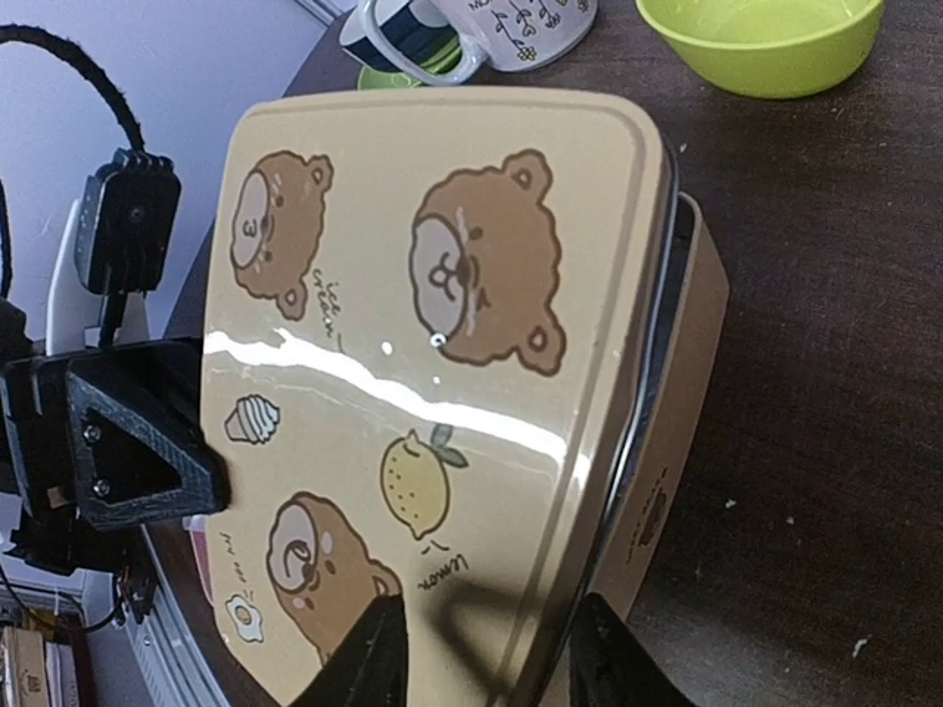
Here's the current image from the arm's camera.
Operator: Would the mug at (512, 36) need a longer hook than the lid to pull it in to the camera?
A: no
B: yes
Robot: B: yes
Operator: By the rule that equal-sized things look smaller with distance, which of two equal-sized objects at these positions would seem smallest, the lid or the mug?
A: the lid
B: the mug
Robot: B: the mug
